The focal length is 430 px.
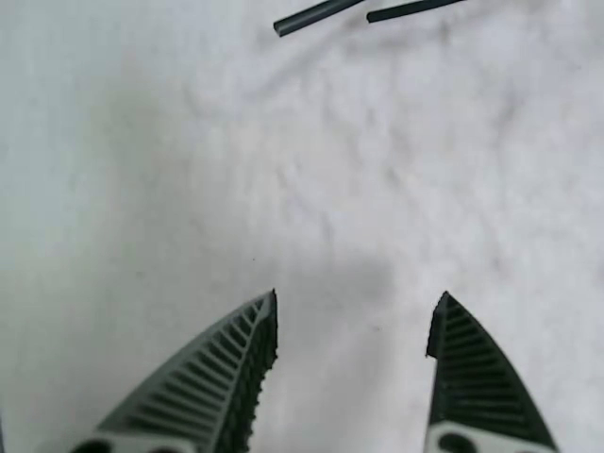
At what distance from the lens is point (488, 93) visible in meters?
0.14

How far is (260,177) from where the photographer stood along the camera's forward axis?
0.16 metres

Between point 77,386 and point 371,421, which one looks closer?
point 371,421

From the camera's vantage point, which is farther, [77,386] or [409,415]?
[77,386]

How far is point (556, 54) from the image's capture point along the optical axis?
13.7 centimetres

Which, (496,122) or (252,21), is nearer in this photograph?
(496,122)

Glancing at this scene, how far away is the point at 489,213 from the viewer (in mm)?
138

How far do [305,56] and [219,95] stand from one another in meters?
0.04

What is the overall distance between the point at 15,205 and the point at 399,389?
168mm

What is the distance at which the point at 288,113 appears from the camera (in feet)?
0.51

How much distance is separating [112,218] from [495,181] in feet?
0.46

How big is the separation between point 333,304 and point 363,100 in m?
0.07

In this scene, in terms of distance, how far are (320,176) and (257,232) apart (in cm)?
3.1

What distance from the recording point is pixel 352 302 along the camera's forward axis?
5.72 inches

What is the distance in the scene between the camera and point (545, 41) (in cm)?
13.8

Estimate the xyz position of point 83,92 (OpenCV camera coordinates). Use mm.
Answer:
(-90, -55, 175)

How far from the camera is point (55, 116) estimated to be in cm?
17.7

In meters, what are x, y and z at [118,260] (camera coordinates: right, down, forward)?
(-0.072, 0.012, 0.166)

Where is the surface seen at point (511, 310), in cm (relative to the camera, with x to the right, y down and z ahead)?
(6.6, 2.6, 13.5)

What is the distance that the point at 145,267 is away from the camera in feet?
0.54

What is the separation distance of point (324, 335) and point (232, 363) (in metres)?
0.06
